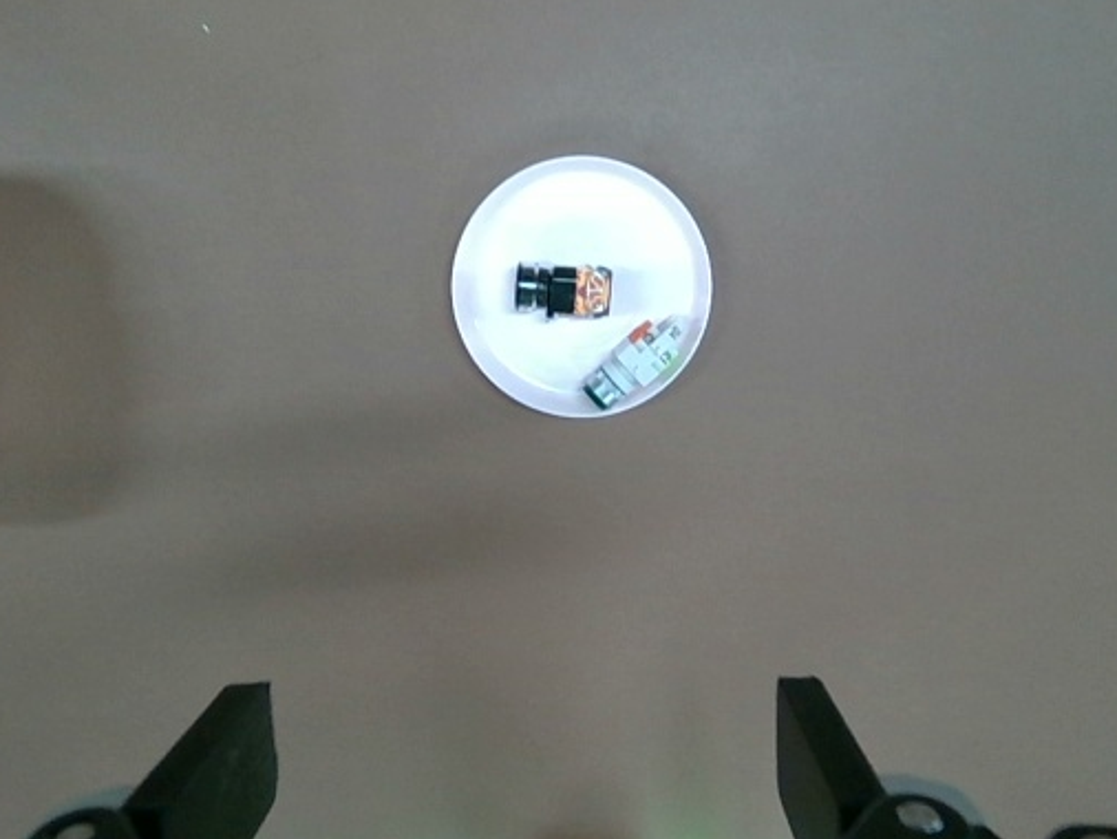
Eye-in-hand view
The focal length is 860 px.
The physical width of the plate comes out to 0.185 meters.
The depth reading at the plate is 0.609 meters.
